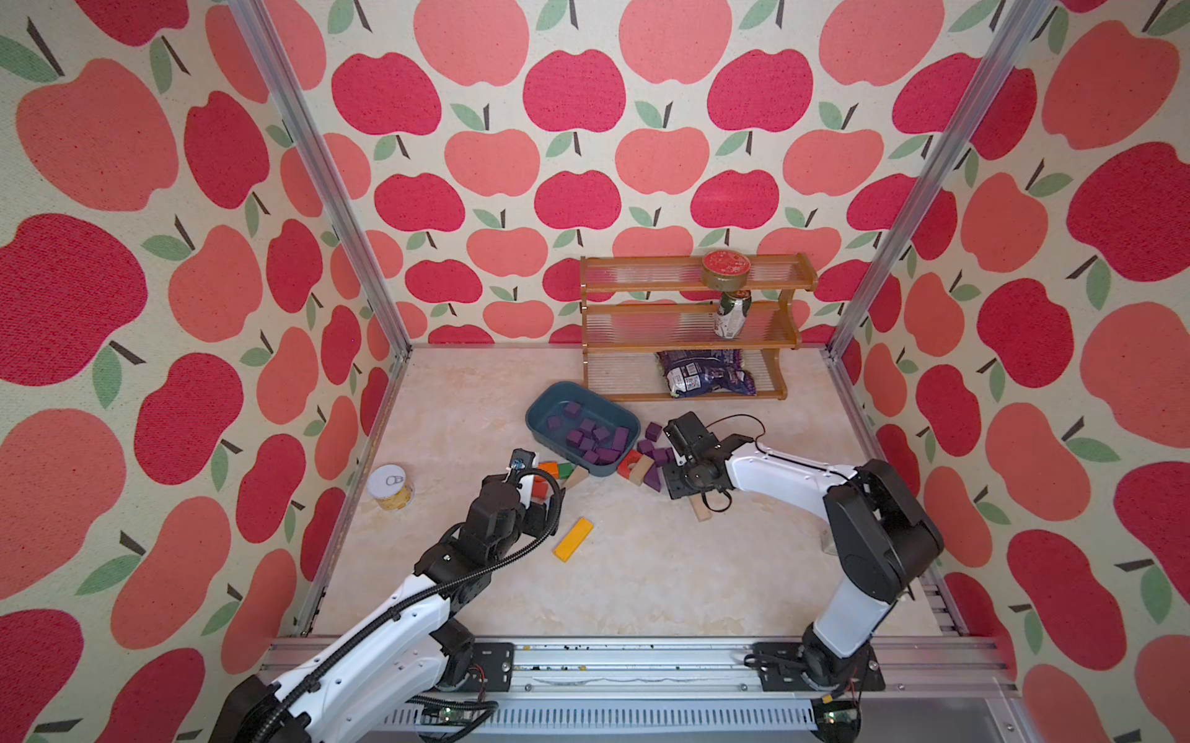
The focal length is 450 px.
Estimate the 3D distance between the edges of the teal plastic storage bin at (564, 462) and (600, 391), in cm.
19.2
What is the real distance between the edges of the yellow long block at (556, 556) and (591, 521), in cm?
9.5
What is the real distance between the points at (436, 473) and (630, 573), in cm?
46.7
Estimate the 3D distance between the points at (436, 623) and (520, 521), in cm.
19.1
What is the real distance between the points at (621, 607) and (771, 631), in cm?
26.4
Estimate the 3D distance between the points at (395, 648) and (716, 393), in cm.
85.2
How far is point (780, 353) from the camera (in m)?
1.133
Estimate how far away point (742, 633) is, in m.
0.794
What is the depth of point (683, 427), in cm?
76.0
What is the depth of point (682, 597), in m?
0.834
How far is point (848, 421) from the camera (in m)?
1.090
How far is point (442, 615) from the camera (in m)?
0.554
